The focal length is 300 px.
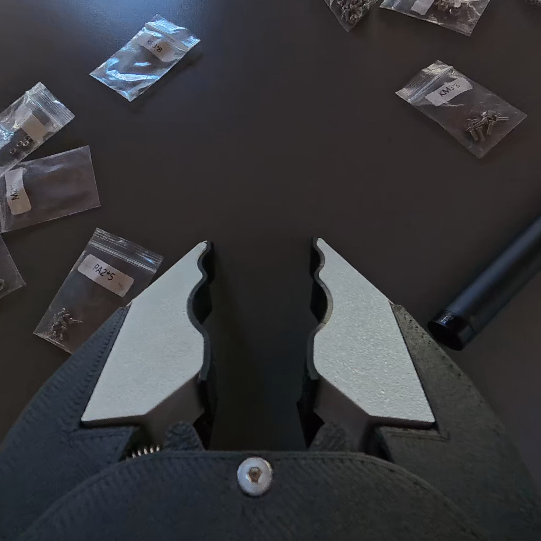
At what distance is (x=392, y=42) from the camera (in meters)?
0.19

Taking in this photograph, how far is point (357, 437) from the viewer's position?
0.07m

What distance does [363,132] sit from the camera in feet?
0.57

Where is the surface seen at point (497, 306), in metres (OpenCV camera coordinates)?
(0.100, 0.016, 0.133)

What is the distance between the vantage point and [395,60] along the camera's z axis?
0.19 m

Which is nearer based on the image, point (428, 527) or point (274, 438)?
point (428, 527)

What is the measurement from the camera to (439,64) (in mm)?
186

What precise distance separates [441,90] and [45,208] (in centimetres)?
23.9

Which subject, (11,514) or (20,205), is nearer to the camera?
(11,514)

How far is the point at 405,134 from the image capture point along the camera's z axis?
172 mm

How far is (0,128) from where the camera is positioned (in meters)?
0.18

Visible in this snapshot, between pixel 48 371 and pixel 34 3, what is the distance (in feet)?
0.83

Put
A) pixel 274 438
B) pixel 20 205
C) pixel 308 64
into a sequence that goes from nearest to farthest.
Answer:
pixel 274 438 < pixel 20 205 < pixel 308 64

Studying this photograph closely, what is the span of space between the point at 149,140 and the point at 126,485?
0.570 feet

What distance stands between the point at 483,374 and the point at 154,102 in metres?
0.23

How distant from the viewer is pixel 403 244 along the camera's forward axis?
0.503 ft

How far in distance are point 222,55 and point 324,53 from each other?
6.6cm

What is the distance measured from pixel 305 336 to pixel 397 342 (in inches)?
2.53

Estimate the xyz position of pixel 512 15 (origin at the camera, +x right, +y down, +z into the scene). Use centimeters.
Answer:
(15.8, -16.6, 19.6)

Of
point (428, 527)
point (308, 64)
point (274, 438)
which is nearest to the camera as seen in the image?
point (428, 527)

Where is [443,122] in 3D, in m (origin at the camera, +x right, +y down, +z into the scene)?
(0.100, -0.086, 0.174)

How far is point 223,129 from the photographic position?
0.17 m

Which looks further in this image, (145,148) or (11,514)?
(145,148)
